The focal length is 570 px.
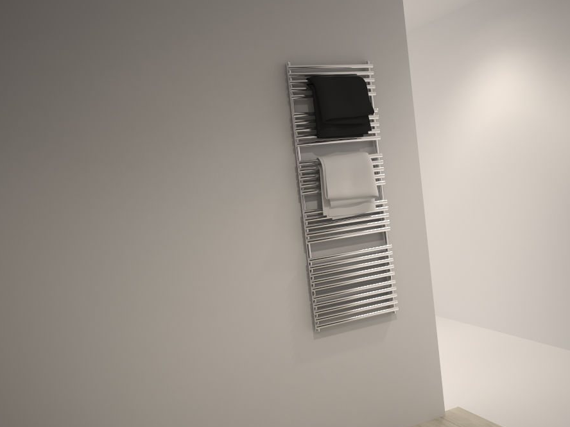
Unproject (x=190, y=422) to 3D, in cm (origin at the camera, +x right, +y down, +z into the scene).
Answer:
(-41, 91, 251)

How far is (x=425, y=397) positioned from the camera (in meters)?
3.03

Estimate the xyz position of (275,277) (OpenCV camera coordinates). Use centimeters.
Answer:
(-4, 30, 267)

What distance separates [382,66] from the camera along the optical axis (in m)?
2.91

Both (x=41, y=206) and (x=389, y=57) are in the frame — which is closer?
(x=41, y=206)

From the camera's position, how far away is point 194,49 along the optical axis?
2502 mm

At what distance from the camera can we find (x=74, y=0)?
230cm

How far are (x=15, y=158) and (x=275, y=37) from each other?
1.26 metres

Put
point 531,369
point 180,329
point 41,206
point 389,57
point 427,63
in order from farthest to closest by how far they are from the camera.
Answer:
1. point 427,63
2. point 531,369
3. point 389,57
4. point 180,329
5. point 41,206

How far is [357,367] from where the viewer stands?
2.86 m

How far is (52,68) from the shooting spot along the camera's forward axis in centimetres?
226

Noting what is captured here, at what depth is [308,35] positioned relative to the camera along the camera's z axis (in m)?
2.73

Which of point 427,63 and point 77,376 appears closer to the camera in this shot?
point 77,376

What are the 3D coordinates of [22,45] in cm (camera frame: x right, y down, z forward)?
(-103, -66, 222)

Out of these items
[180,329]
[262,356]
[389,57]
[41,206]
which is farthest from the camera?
[389,57]

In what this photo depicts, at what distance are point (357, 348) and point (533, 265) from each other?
1.87m

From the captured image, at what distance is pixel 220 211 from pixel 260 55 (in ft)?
2.47

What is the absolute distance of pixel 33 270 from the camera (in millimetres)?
2242

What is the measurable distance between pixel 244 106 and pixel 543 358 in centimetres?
266

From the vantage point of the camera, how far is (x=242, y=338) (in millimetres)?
2605

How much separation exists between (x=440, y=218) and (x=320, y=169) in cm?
250

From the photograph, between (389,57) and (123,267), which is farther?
(389,57)

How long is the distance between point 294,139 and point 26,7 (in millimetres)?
1250
